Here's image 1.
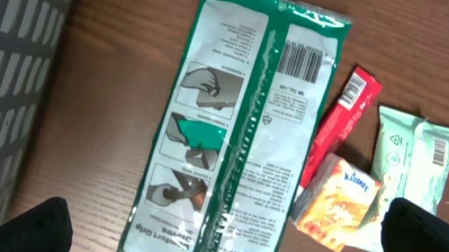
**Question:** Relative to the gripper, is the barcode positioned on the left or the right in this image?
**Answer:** Right

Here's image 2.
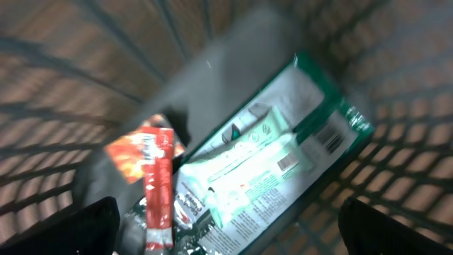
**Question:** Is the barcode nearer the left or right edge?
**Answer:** Right

